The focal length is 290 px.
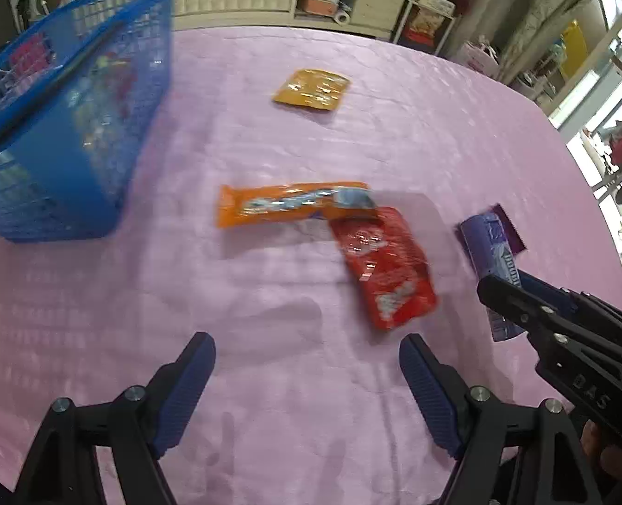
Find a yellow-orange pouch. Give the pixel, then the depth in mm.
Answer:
(312, 89), 261 mm

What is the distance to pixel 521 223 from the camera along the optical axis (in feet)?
0.813

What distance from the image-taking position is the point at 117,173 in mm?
160

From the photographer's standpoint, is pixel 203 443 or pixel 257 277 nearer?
pixel 203 443

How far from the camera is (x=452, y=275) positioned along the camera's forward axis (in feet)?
0.662

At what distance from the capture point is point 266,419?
13.9 cm

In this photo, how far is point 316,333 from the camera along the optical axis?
166 mm

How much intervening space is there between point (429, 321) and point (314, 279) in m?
0.086

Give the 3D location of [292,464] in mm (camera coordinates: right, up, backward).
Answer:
(-10, -122, -130)

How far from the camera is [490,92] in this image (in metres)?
0.391

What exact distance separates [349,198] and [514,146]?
0.331 meters

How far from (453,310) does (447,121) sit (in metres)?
0.242

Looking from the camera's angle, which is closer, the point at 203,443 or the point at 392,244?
the point at 203,443

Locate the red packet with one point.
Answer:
(384, 267)

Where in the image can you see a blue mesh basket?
(69, 143)

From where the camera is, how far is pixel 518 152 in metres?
0.317

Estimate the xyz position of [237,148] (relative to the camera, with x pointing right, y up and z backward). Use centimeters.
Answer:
(-5.9, 8.5, -21.5)

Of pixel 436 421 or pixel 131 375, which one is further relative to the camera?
pixel 131 375

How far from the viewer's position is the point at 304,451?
135mm

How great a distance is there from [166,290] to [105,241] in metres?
0.064
